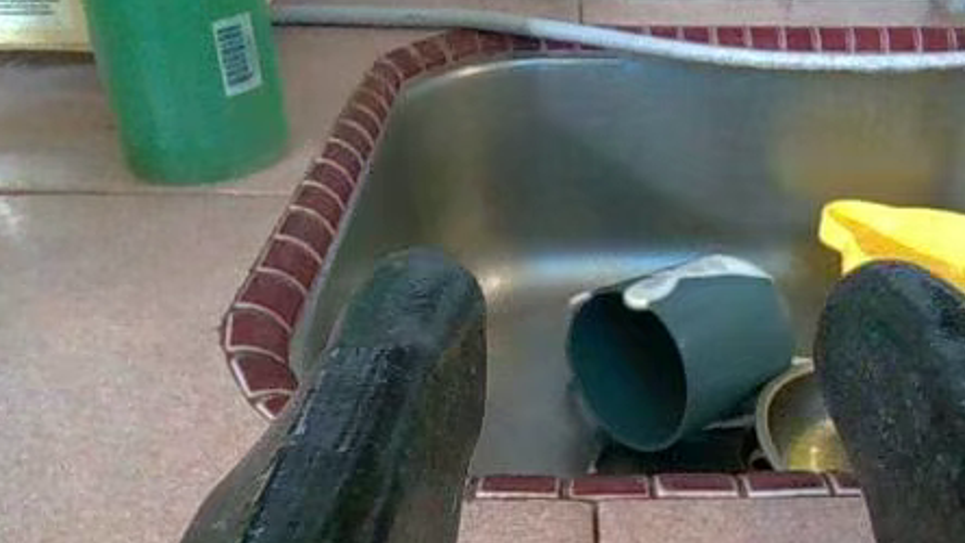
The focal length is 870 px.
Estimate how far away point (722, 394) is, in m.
0.413
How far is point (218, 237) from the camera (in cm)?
28.7
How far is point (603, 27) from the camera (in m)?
0.488
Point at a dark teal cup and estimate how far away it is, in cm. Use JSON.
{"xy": [670, 352], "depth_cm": 41.8}
